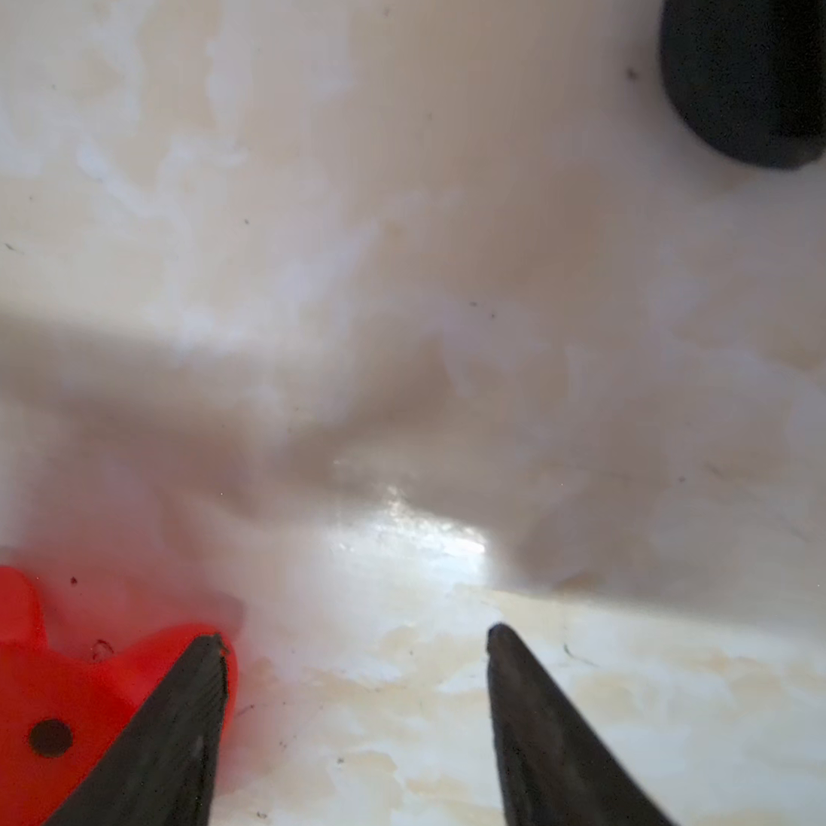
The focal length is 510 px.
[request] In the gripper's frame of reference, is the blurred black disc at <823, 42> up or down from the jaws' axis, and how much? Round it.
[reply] Up by 4 inches.
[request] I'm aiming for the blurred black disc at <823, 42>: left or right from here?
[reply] Right.
